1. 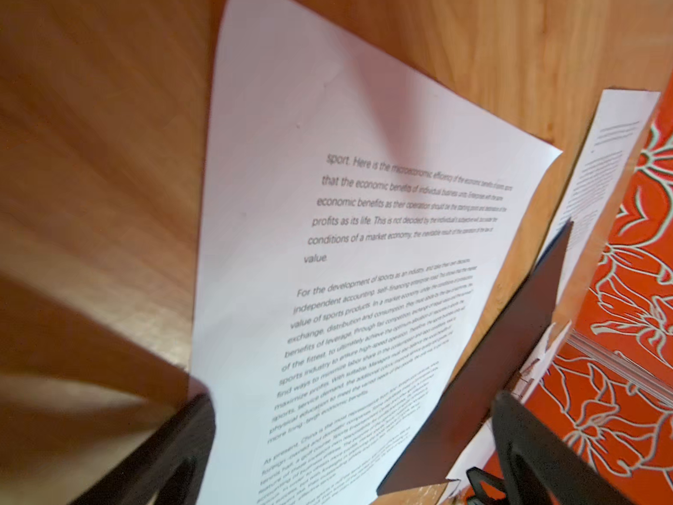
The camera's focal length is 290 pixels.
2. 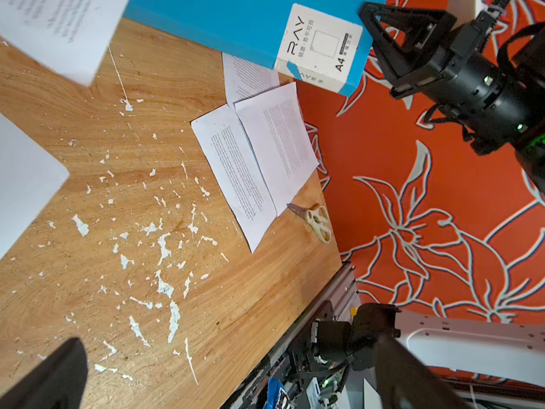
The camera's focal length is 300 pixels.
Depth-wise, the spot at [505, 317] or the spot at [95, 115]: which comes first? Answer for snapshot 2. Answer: The spot at [95, 115]
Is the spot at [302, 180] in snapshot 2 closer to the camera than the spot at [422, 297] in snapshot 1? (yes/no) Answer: No
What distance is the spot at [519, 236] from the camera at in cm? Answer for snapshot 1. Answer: 21.6 centimetres
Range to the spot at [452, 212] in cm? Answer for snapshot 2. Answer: 75.3 centimetres
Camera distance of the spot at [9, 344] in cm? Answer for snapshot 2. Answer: 19.3 centimetres
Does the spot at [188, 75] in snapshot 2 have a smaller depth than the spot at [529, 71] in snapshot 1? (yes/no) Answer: No
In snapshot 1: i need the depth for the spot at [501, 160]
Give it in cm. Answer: 15.0 centimetres
